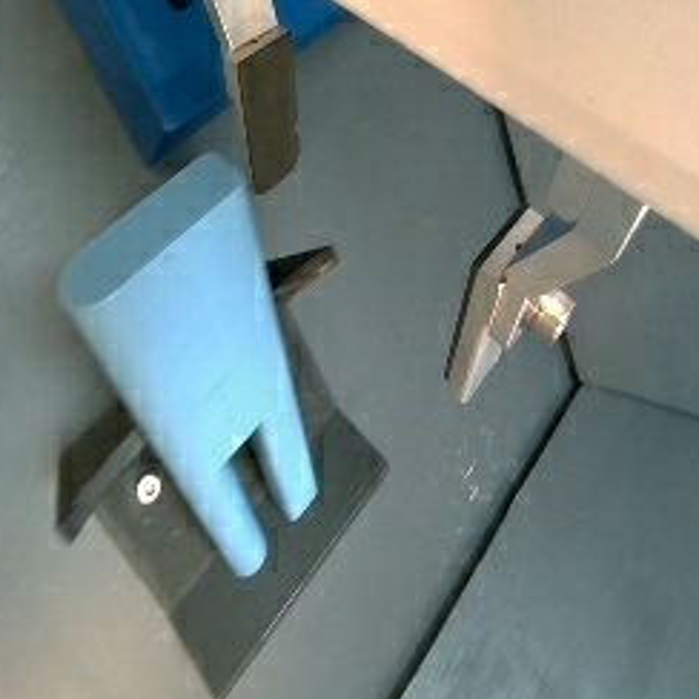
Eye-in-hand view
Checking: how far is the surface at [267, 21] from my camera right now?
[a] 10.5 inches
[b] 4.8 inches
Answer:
[b]
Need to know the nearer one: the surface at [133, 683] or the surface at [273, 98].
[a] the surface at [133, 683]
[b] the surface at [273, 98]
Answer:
[b]
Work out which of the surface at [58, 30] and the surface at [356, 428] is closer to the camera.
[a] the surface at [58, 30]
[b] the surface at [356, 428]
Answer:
[a]
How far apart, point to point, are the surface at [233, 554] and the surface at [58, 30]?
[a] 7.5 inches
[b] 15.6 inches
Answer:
[a]
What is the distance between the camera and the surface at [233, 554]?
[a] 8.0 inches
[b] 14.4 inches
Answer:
[a]
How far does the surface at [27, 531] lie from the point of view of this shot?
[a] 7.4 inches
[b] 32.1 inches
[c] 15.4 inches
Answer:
[a]
